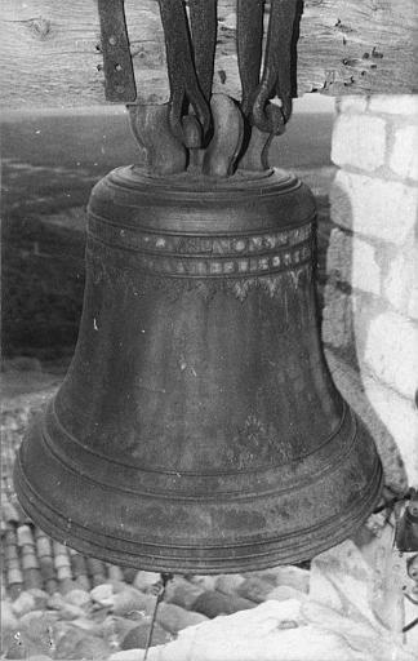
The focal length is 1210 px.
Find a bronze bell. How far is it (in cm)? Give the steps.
Pixel: (198, 389)
Endpoints: (198, 180), (198, 571)
Apparent size = 571 - 180 = 391 px
Actual size: about 66.0 cm
Depth = focal length * actual size / apparent size = 1210 * 66.0 / 391 = 204.2 cm
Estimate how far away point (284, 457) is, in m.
2.057
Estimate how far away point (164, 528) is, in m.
1.977
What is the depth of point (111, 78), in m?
2.035
